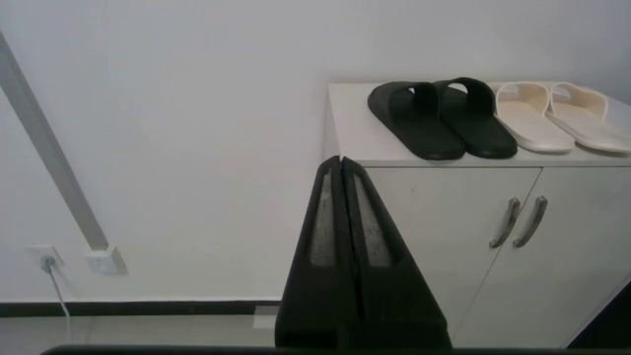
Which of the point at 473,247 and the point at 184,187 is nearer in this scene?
the point at 473,247

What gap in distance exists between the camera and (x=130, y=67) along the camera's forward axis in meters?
0.565

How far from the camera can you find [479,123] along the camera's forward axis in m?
0.417

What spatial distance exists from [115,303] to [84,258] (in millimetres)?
183

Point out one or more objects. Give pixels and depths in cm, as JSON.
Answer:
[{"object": "cabinet", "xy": [424, 217], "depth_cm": 41.7}]

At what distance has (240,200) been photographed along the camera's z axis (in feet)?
2.419

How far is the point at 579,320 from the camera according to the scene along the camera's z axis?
0.592 m

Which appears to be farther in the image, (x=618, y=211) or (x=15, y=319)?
(x=15, y=319)

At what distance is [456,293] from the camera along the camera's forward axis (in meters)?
0.530

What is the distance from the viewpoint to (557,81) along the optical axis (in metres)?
0.618

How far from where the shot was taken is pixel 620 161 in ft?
1.275

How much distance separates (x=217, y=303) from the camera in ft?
3.078

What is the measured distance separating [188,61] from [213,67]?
0.043m

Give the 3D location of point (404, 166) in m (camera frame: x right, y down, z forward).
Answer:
(0.105, -0.018, 0.367)

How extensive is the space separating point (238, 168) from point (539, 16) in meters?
0.634

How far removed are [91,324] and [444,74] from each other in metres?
1.152

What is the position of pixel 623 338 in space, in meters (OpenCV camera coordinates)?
(0.557, 0.282, 0.565)

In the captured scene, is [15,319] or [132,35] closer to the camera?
[132,35]
